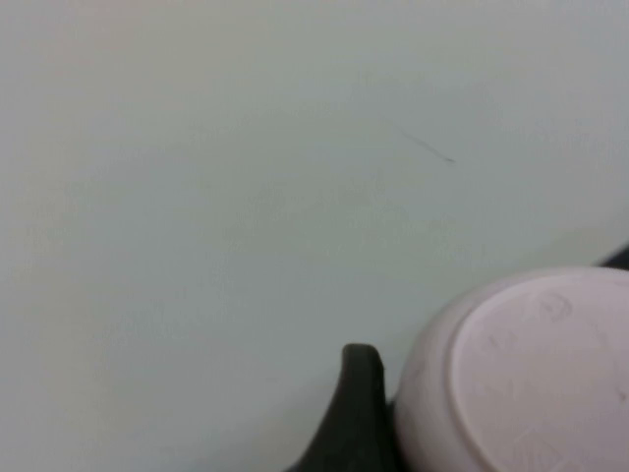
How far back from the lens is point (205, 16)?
0.394 metres
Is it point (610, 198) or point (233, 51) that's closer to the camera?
point (233, 51)
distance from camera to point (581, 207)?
0.495 metres
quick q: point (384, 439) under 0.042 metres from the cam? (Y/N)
N
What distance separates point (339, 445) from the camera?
0.079 metres
